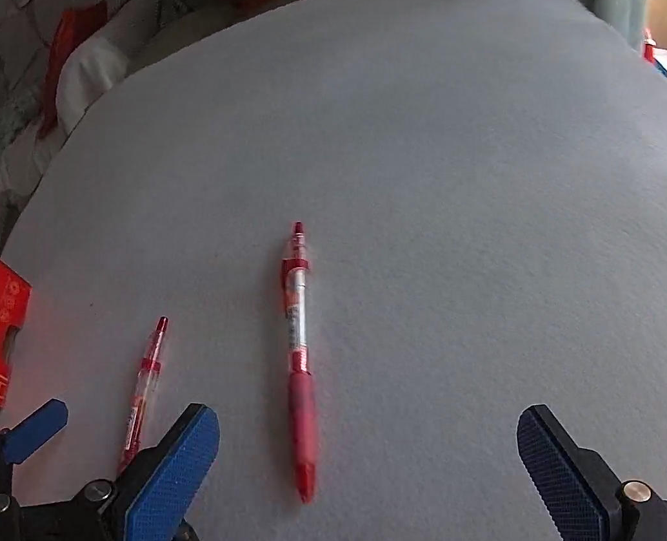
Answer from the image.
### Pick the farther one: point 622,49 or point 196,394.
Probably point 622,49.

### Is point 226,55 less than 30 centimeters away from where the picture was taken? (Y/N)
N.

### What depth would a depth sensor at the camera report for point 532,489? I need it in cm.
Looks like 12.1 centimeters.

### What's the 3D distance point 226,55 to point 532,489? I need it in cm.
Around 52.8 centimeters, point to point.

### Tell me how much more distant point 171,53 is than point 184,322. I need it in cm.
By about 58.0 centimeters.

